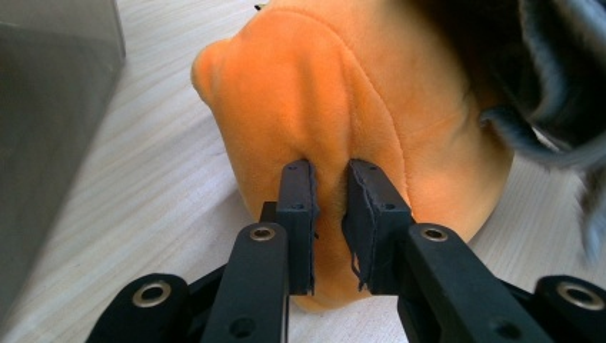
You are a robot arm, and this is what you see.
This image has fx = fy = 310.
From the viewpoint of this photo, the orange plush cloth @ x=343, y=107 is 104 millimeters away.
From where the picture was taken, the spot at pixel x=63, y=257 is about 135 millimeters away.
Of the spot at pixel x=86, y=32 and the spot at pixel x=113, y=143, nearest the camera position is the spot at pixel x=113, y=143.
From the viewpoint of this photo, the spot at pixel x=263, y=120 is 105 millimeters away.
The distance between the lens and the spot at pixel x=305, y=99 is 100 millimeters.
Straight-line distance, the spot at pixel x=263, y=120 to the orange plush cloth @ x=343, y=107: 27 millimeters.
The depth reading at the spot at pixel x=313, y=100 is 101 millimeters.
